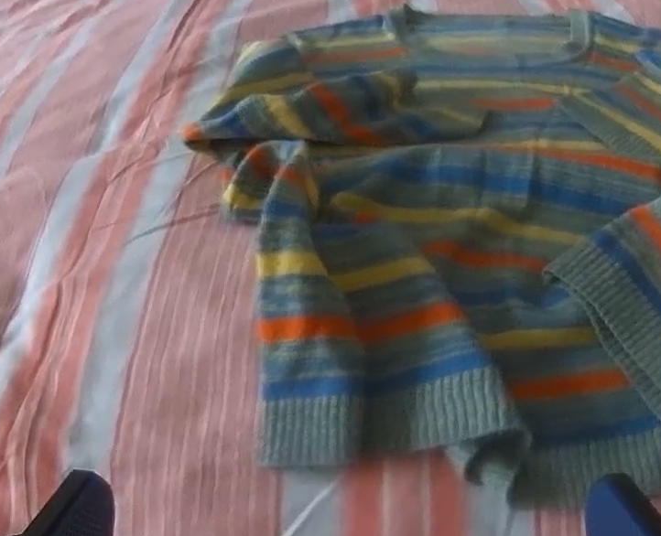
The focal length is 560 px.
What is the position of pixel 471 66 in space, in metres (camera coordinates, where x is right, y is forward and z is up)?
(0.111, 0.420, 0.162)

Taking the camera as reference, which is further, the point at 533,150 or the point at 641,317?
the point at 533,150

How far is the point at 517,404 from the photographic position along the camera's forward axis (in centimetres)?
22.7

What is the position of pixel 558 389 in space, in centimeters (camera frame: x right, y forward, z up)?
(10.0, 23.0, -5.2)

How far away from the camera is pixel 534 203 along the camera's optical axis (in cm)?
29.8

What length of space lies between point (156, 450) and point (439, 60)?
1.166 ft

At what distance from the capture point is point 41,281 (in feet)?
1.091

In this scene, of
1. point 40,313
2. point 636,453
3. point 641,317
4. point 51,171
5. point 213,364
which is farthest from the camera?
point 51,171

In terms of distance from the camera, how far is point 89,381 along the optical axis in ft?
0.912

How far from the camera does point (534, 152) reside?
306 millimetres

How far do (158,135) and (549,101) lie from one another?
292 millimetres

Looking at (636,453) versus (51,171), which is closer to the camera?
(636,453)

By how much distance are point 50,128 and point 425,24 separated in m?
0.348

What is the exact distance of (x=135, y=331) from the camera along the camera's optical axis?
0.966 ft

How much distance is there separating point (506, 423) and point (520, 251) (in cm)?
10.6

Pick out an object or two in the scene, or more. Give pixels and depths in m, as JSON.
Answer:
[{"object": "small striped knit sweater", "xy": [480, 251], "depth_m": 0.284}, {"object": "pink-and-white striped bed", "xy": [133, 222], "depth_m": 0.353}]

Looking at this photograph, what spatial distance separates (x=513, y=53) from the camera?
1.400 feet

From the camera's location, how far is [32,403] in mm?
272
